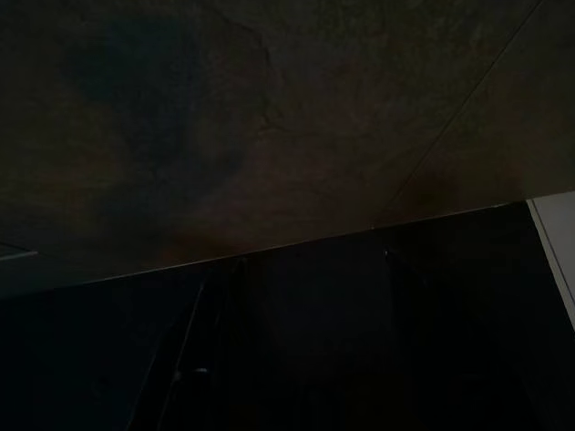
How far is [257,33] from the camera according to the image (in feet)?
0.583

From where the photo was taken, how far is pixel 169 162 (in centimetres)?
27.8

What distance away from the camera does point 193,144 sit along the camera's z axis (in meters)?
0.260

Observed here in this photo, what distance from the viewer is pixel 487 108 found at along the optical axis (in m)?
0.287

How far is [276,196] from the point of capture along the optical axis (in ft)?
1.274

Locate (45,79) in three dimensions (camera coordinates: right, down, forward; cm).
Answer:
(-12.1, -6.8, 18.2)

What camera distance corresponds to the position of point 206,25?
0.552ft

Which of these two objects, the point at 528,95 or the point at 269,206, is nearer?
the point at 528,95

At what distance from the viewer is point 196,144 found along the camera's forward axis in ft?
0.856

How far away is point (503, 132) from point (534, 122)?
25mm

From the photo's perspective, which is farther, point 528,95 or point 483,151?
point 483,151

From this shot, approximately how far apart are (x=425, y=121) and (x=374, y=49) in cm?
10.7

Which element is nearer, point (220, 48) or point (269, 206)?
point (220, 48)

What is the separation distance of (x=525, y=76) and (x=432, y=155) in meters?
0.114

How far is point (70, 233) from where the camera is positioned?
0.378 meters

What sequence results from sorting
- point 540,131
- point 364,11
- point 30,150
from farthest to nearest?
point 540,131 → point 30,150 → point 364,11

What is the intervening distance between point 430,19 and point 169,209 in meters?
0.276

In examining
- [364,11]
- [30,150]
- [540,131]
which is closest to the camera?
[364,11]

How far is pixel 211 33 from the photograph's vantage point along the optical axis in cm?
17.3

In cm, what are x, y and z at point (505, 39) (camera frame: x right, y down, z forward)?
(12.7, -10.2, 21.3)

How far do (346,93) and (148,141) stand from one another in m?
0.135

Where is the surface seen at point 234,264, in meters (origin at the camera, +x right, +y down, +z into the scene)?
(-0.014, 0.013, 0.096)

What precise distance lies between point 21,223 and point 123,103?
0.689 feet
